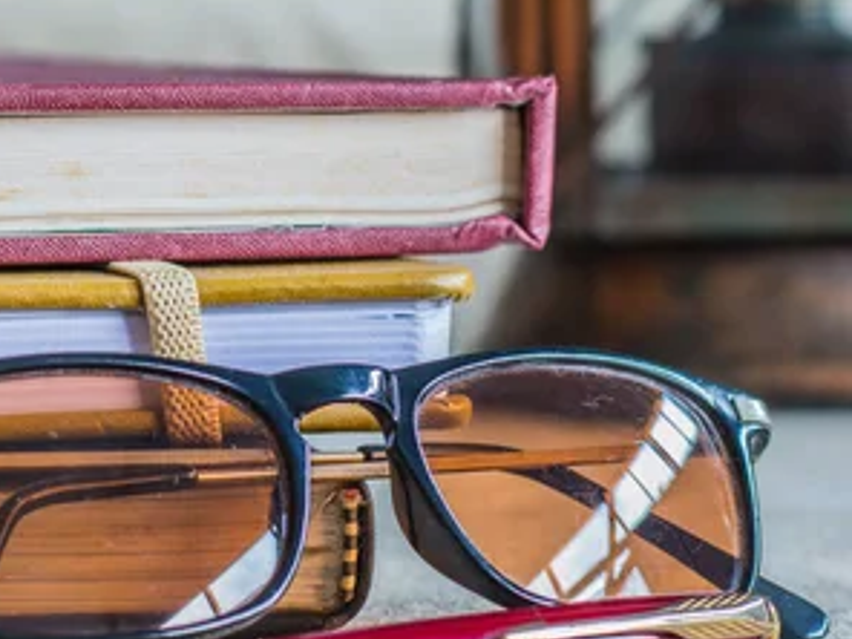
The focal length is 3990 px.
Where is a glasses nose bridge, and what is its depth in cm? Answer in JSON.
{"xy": [343, 392], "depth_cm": 53.2}
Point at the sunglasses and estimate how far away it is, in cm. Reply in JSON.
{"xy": [237, 490], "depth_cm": 53.4}
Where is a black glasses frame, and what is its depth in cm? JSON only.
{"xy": [274, 410], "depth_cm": 53.0}
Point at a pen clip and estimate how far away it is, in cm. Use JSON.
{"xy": [660, 623], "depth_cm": 52.6}
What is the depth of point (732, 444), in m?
0.563
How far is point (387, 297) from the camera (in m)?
0.556
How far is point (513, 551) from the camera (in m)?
0.543
